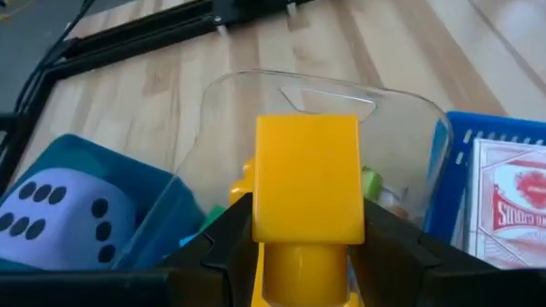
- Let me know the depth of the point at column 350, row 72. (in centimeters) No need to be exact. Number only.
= 35
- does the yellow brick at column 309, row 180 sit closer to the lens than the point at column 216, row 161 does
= yes
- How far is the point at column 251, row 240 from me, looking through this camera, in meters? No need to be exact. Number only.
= 0.08
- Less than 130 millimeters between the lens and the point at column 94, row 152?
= no
